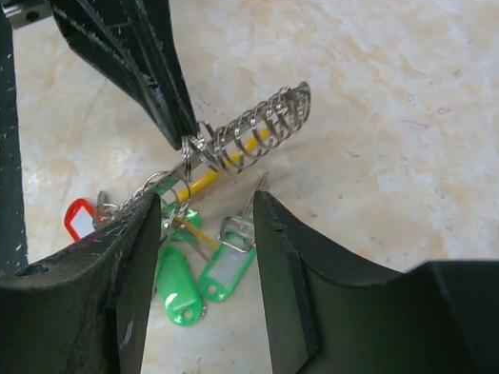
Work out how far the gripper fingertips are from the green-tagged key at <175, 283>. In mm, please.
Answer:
98
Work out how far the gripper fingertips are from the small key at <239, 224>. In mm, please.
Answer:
101
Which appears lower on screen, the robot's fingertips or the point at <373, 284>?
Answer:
the point at <373, 284>
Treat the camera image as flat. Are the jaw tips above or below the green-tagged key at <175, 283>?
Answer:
above
